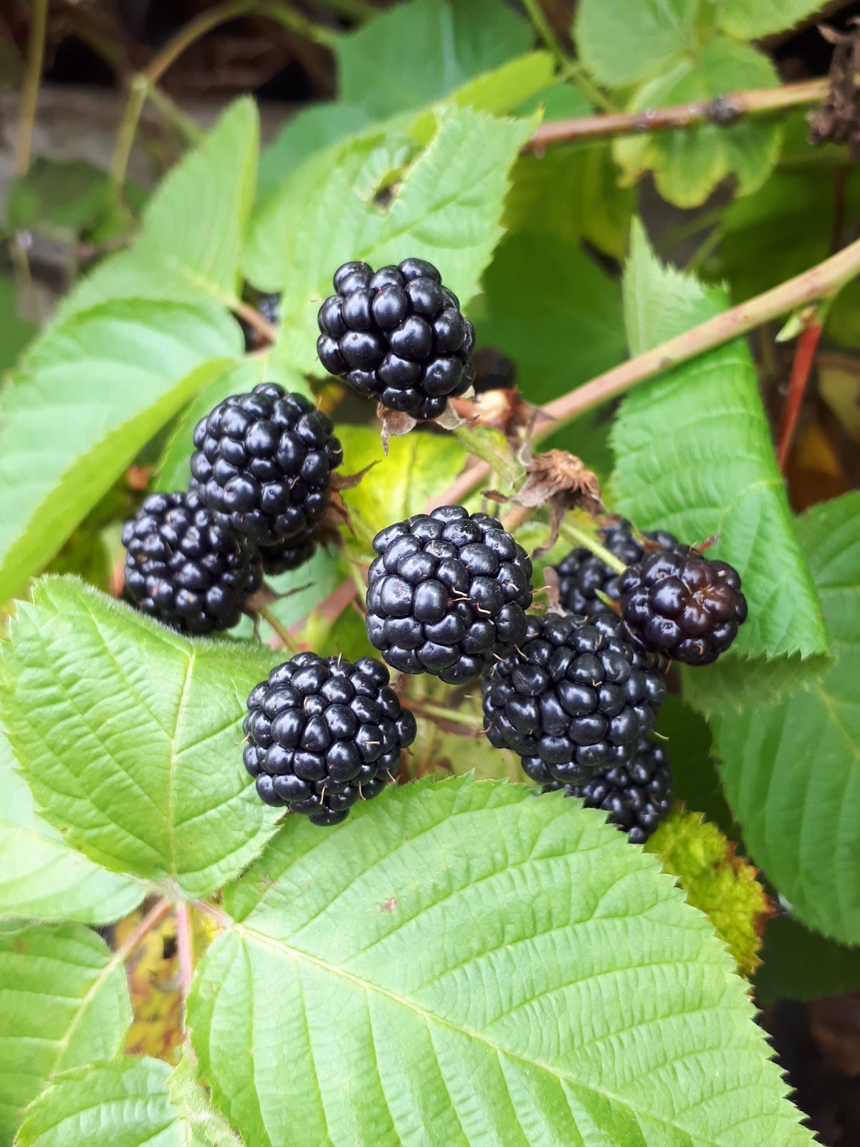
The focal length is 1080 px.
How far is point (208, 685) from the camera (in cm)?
13.6
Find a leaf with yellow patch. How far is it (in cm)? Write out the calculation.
Position in the image: (716, 882)
Opposite edges: (670, 814), (760, 963)
Size in the image = √((760 − 670)² + (963 − 814)²) = 174 px
Physical size ≈ 2.4 cm
Distance = focal length × physical size / size in the image = 1080 × 2.4 / 174 = 14.9 cm
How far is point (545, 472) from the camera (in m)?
0.13
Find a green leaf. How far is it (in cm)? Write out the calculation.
Position in the image: (712, 472)
Opposite edges: (636, 227), (781, 668)
Size in the image = √((781 − 636)² + (668 − 227)²) = 464 px
Physical size ≈ 6.2 cm
Distance = focal length × physical size / size in the image = 1080 × 6.2 / 464 = 14.4 cm
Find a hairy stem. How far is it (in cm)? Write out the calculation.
Position in the image: (678, 114)
Opposite edges: (527, 143), (825, 91)
Size in the image = √((825 − 527)² + (143 − 91)²) = 303 px
Physical size ≈ 5.0 cm
Distance = focal length × physical size / size in the image = 1080 × 5.0 / 303 = 17.8 cm
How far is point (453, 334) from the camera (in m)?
0.12
